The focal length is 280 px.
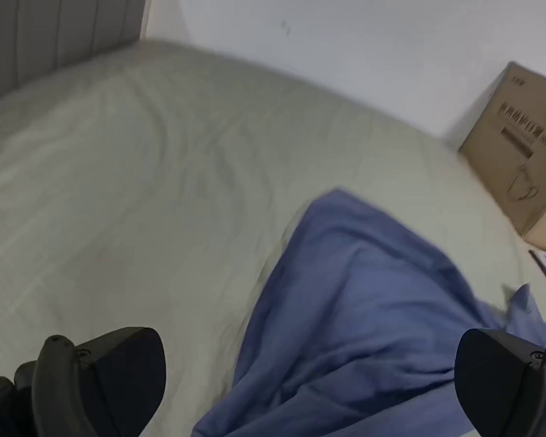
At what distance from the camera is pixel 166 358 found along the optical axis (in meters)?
0.222

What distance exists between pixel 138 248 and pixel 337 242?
0.253 metres

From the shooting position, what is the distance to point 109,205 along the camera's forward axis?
0.316 meters

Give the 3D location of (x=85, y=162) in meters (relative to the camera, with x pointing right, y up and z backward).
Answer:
(-0.285, 0.077, -0.351)

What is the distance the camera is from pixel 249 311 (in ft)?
0.910

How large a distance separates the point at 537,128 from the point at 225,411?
1.121m

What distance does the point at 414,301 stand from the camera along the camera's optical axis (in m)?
0.315

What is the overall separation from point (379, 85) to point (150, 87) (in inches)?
33.27

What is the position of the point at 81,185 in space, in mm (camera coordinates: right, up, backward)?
(-266, 40, -322)

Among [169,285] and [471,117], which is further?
[471,117]

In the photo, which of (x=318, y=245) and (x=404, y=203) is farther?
(x=404, y=203)

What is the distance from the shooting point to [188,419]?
0.188m

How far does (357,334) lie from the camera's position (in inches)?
10.49

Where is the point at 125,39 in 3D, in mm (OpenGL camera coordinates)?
(-582, 645, -798)

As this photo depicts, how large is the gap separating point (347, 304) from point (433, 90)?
105.3cm

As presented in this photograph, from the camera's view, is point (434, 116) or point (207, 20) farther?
point (434, 116)

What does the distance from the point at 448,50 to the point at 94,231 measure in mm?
1232

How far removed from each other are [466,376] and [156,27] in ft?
4.338

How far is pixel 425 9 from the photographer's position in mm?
713

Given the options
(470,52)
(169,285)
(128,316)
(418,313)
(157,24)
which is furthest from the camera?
(157,24)

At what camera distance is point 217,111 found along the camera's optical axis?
56.7 cm

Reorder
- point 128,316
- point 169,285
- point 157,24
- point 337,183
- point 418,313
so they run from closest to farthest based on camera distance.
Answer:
point 128,316
point 169,285
point 418,313
point 337,183
point 157,24

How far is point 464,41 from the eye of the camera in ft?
2.457
